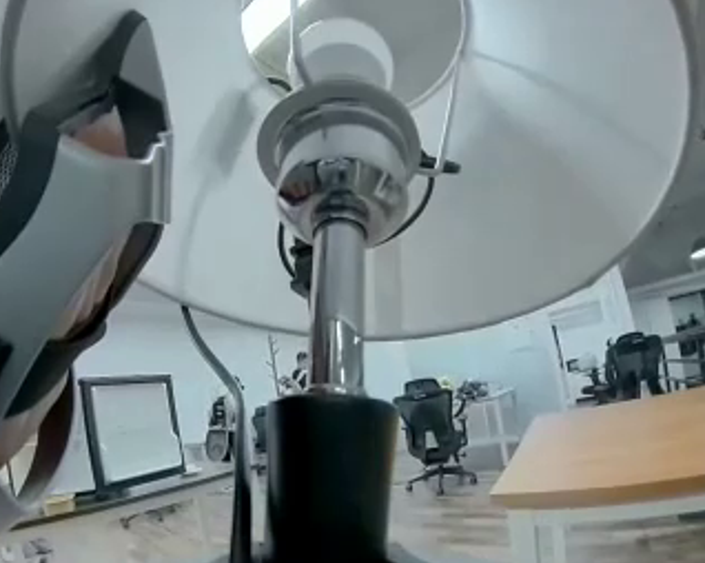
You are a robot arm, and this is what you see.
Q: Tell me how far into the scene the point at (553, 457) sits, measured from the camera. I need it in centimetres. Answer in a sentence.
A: The point at (553, 457) appears at a camera distance of 67.0 cm.
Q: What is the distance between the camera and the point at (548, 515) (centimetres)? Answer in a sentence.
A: The range from the camera to the point at (548, 515) is 46.3 cm.
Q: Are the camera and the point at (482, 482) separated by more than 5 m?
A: No.
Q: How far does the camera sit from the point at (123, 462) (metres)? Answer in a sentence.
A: The distance between the lens and the point at (123, 462) is 0.965 m.
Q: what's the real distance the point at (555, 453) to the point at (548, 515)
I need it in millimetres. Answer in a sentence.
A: The actual distance between the point at (555, 453) and the point at (548, 515) is close to 277 mm.
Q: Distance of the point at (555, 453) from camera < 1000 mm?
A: Yes.
